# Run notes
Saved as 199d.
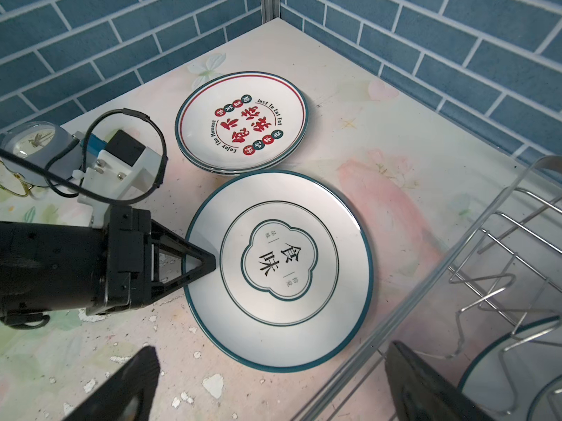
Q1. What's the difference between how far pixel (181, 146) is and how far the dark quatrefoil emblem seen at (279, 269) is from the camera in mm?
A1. 66 mm

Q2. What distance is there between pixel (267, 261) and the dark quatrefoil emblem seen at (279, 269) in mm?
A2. 16 mm

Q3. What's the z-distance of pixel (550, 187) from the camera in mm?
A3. 324 mm

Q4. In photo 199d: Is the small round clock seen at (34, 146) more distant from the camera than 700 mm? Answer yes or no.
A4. no

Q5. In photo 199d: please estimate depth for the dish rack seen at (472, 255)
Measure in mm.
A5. 282 mm

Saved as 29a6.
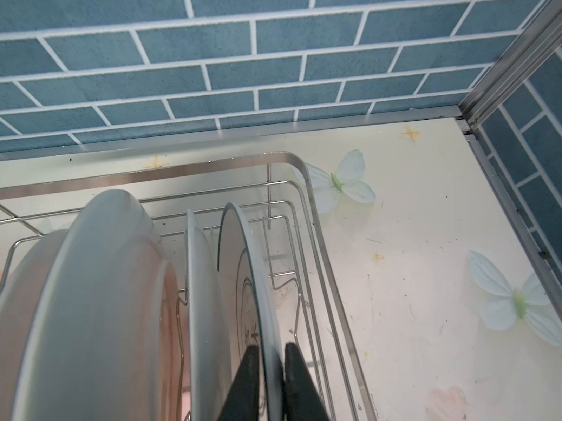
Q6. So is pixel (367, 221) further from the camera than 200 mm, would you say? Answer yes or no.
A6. yes

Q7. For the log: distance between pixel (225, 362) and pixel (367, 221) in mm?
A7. 254 mm

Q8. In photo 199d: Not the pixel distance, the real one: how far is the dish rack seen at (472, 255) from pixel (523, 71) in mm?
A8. 229 mm

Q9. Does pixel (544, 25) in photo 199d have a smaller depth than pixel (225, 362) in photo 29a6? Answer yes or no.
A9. no

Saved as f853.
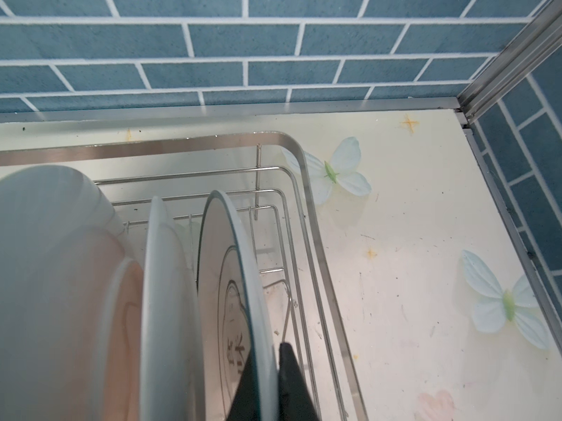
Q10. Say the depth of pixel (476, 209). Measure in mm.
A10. 315 mm

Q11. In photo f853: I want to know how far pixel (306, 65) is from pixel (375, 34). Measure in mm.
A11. 83 mm

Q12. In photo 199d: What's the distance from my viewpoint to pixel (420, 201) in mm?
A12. 319 mm

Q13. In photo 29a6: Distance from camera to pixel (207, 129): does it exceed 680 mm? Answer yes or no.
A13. no

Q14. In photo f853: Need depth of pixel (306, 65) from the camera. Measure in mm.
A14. 315 mm

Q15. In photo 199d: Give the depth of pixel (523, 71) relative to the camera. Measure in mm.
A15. 319 mm

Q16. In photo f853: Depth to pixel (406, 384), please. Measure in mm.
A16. 230 mm

